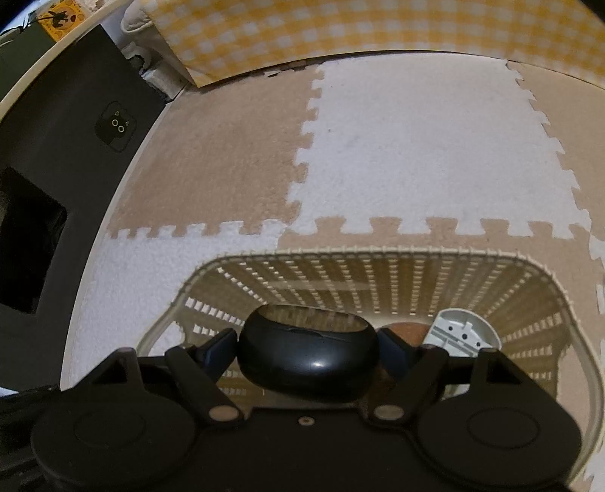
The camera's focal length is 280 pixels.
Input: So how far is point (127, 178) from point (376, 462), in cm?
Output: 48.6 cm
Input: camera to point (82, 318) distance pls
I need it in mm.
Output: 290 mm
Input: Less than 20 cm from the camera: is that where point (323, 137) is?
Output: no
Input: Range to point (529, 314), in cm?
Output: 10.5 cm
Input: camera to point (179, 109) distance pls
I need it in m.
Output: 0.415 m
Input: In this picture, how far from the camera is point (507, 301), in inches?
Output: 4.7 in
